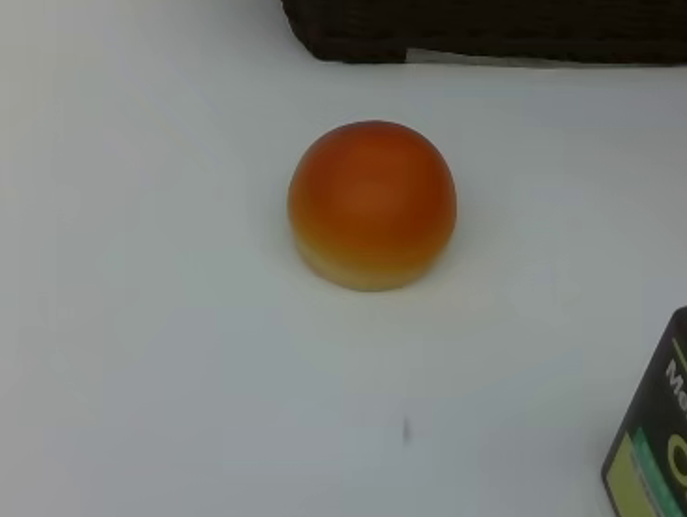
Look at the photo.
Has the bun located at [375, 203] got more than 30 centimeters of space between it and the camera? Yes or no?
Yes.
the depth at point [21, 8]?
54.7 centimeters.
Let me know the depth of point [367, 141].
43.0 centimeters.
What's the distance from my viewpoint to point [674, 77]?
53.3 centimeters.
Depth estimate for point [624, 499], please.
38.5 centimeters.
how far behind point [648, 506], depth-wise, is point [358, 270]?
6.6 centimeters.
